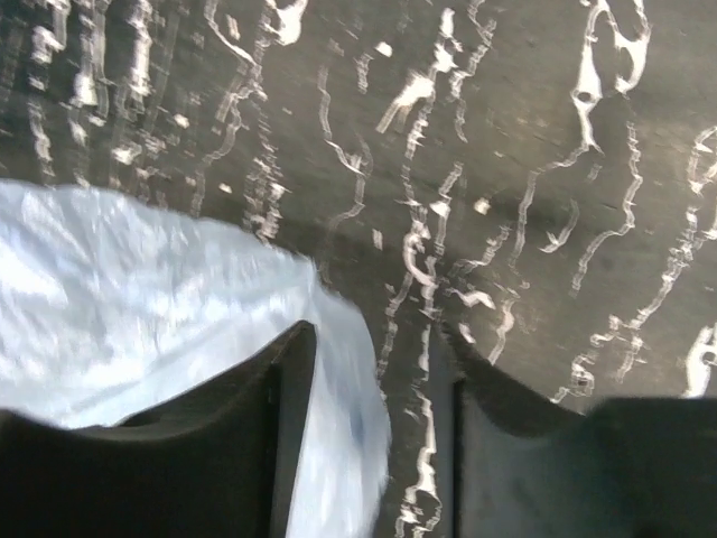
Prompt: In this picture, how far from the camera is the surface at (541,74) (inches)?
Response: 8.3

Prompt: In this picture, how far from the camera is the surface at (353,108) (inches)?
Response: 10.0

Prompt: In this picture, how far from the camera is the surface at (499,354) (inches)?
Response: 9.9

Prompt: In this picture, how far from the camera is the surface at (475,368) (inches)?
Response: 4.2

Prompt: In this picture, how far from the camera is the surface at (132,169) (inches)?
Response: 13.0

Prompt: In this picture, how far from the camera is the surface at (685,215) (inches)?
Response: 7.8

